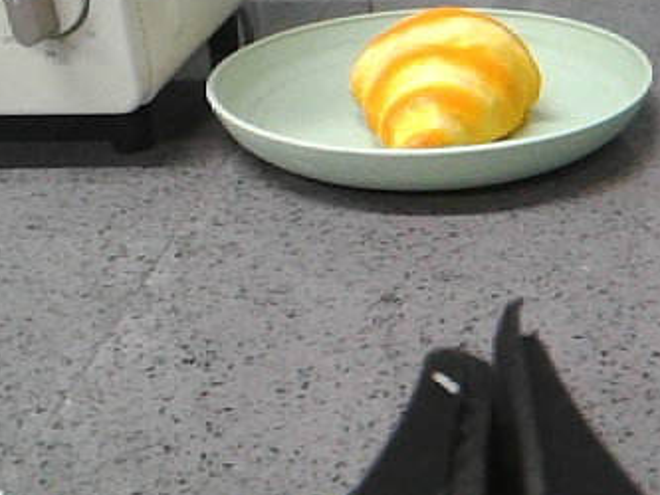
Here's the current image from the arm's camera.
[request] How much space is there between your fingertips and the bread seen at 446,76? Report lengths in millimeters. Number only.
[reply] 283
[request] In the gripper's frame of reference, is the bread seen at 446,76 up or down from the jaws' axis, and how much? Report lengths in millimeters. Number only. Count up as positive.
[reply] -38
